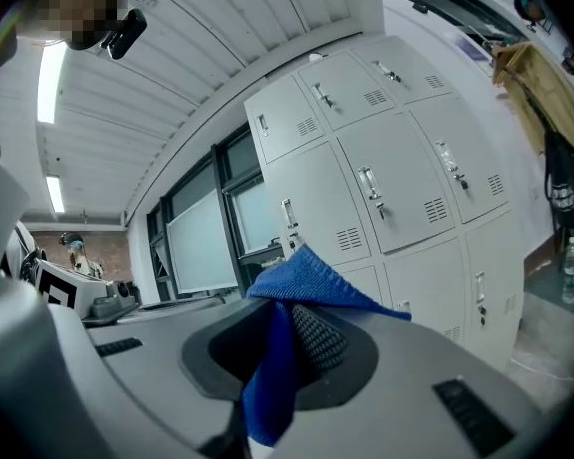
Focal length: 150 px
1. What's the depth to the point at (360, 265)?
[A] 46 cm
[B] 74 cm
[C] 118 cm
[A] 46 cm
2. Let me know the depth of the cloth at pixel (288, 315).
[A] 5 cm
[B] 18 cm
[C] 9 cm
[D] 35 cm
[C] 9 cm
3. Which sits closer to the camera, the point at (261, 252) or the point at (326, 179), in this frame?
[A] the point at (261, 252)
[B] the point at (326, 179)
[B] the point at (326, 179)
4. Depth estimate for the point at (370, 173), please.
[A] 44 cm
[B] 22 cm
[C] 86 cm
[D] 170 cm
[A] 44 cm
